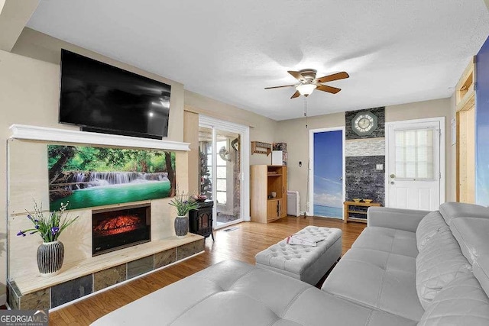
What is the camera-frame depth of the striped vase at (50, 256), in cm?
213.7
